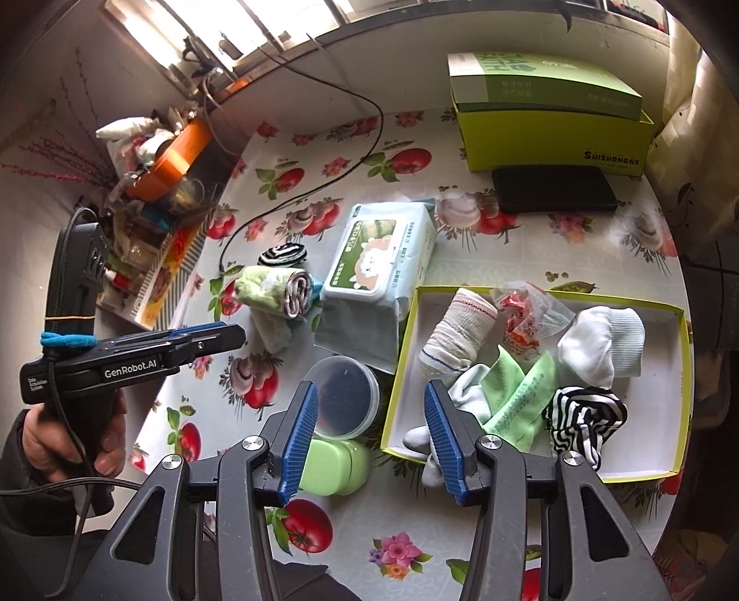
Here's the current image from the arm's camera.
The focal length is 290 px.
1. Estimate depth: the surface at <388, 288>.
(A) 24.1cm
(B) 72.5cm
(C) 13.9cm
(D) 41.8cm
A
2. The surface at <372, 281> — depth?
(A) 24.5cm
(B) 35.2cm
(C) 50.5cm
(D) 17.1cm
A
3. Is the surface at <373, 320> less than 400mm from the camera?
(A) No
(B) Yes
B
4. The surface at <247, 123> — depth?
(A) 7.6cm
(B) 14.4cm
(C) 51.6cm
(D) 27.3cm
C
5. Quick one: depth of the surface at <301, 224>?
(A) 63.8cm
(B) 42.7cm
B
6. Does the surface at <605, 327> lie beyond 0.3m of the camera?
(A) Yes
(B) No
B
